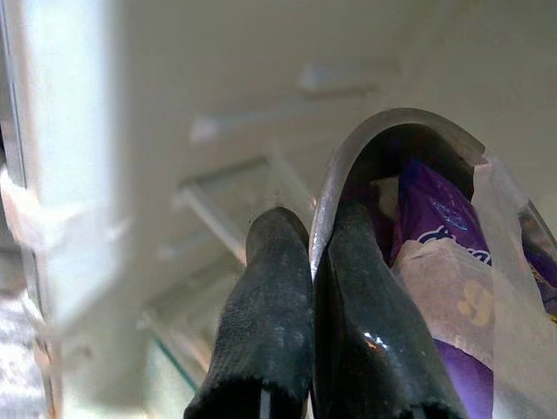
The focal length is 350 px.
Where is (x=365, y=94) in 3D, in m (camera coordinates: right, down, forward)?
(0.074, -0.098, 0.300)

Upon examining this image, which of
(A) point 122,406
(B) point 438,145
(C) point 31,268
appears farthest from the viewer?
(A) point 122,406

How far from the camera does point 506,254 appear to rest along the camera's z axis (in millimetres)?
127

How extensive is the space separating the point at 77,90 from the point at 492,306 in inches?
6.22

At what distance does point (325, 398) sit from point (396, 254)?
5.6 cm

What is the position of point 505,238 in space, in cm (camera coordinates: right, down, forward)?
(8.7, 1.1, 13.4)

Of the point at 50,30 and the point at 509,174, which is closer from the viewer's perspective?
the point at 50,30

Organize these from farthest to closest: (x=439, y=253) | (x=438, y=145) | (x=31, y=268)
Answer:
1. (x=31, y=268)
2. (x=438, y=145)
3. (x=439, y=253)

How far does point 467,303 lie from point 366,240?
4.3cm

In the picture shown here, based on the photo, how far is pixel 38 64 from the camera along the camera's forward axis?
0.379 feet

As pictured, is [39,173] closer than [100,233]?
Yes

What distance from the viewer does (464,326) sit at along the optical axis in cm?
9.5

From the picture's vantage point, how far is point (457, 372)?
0.089 meters

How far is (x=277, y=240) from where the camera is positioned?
2.95 inches

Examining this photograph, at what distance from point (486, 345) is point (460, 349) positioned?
10mm

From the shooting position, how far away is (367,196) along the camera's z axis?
12.7 centimetres

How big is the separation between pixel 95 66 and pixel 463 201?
0.142 metres

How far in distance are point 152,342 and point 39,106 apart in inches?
11.12

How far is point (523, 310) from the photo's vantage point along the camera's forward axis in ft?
0.367

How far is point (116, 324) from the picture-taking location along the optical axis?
316 mm

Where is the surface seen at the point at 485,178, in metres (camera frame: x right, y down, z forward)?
(0.089, -0.013, 0.150)

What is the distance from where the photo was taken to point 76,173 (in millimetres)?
159

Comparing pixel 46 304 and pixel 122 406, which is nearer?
pixel 46 304
